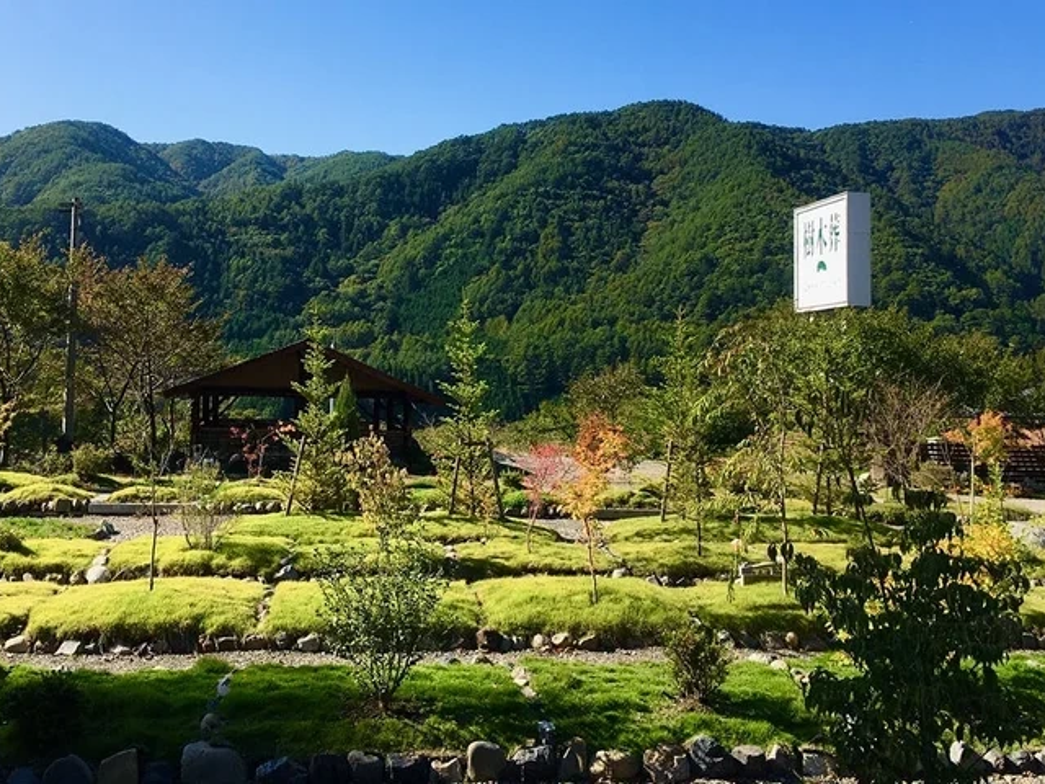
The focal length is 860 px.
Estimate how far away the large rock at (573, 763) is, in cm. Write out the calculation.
Opposite edges: (573, 737), (573, 783)
Actual size ≈ 34.9 cm
Size in pixels = 783 - 737 = 46 px
Distance = focal length · actual size / size in pixels = 860 · 34.9 / 46 = 652.5 cm
